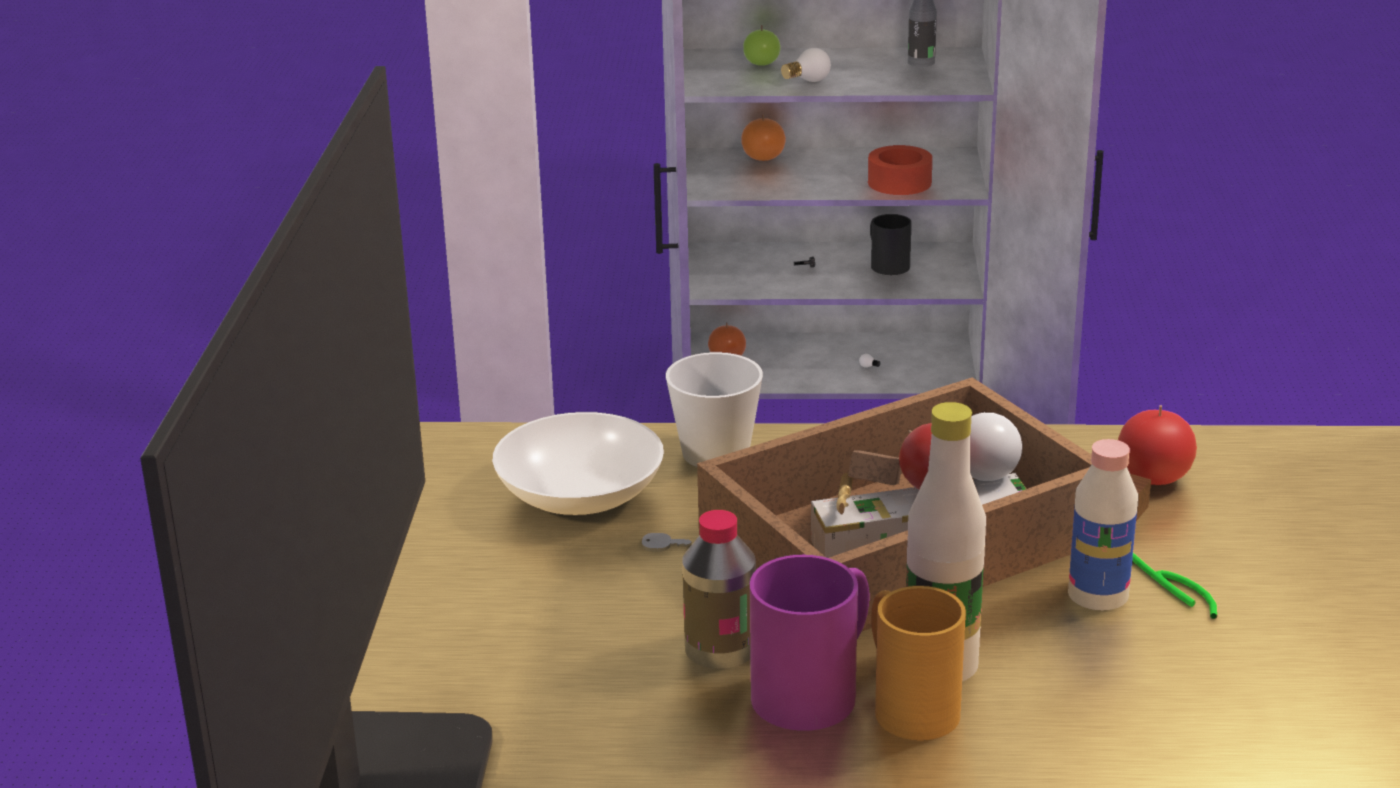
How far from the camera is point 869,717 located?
62.89 inches

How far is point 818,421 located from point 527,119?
85.0 centimetres

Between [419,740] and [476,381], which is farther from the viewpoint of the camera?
[476,381]

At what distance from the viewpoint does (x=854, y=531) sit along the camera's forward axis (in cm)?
176.9

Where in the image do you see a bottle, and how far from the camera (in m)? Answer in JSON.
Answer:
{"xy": [717, 593], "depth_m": 1.623}

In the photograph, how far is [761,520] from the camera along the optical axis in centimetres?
172.0

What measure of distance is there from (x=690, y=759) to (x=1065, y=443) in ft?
1.581

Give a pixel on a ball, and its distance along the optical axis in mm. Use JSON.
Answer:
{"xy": [993, 447], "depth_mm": 1787}

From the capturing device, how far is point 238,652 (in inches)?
46.26

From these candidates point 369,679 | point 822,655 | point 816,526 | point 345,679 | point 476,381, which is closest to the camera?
point 345,679

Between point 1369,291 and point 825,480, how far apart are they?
2.467 m

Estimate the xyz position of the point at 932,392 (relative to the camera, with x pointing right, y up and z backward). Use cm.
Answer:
(21.6, 0.1, -190.6)

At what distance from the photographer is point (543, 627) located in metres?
1.714

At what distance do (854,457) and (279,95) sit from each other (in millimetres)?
3621

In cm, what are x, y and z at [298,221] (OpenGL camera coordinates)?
(-25.4, 10.9, -129.8)

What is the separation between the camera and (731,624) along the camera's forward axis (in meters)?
1.639

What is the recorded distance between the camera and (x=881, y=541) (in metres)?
1.682

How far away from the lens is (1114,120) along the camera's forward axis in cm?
485.8

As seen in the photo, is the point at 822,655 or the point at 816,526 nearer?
the point at 822,655
